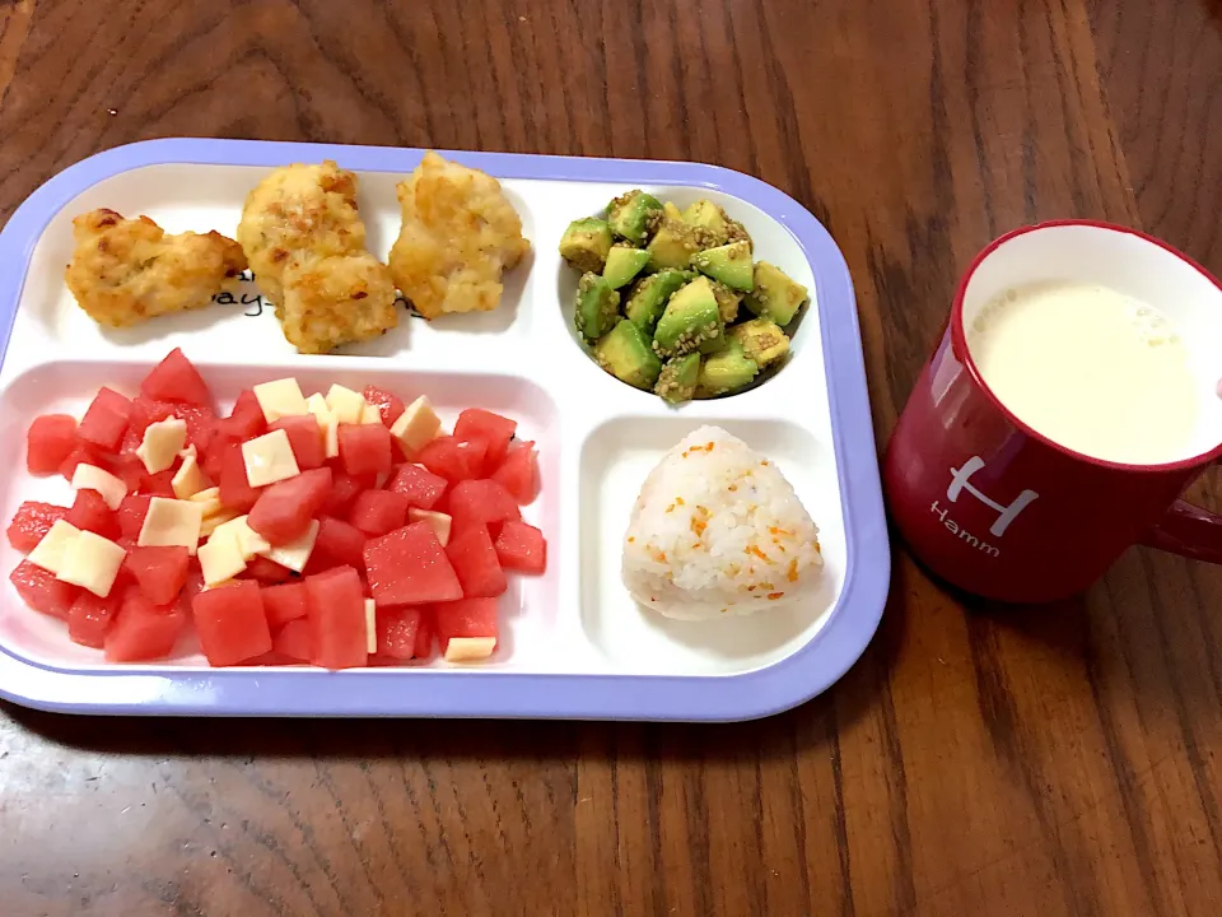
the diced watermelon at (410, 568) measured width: 25 millimeters
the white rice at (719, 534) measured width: 55 millimeters
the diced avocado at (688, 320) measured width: 18 millimeters
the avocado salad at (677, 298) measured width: 80 millimeters
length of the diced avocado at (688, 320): 26 millimeters
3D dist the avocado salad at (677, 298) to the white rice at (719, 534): 84 millimeters
